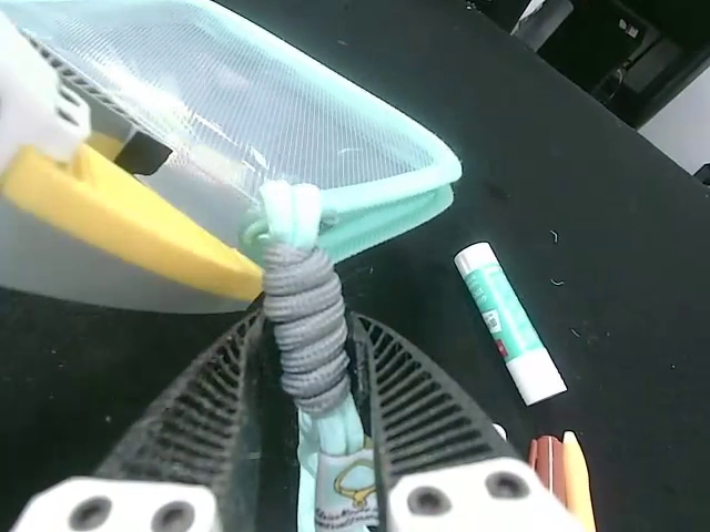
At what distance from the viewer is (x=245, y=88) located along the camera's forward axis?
0.757 feet

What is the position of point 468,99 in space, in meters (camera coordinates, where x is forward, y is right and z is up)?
(0.341, 0.073, 0.114)

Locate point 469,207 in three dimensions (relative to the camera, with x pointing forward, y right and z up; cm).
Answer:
(28.8, 6.2, 3.4)

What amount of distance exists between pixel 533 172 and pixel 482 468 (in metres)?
0.275

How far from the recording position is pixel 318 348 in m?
0.101

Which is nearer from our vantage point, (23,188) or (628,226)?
(23,188)

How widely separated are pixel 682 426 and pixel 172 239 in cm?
27.3

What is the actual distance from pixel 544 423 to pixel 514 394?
1.8cm

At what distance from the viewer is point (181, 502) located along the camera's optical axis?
0.242 feet

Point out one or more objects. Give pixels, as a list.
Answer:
- grey zipper pull cord (301,305)

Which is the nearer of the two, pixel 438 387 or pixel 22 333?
pixel 438 387

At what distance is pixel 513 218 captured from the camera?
29.5 centimetres

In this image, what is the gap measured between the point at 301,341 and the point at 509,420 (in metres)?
0.158

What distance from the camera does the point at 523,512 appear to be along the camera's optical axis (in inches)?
2.87

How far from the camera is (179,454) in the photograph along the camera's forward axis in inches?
3.31

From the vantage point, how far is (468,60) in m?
0.366

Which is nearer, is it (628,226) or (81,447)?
(81,447)

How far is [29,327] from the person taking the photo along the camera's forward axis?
7.15 inches
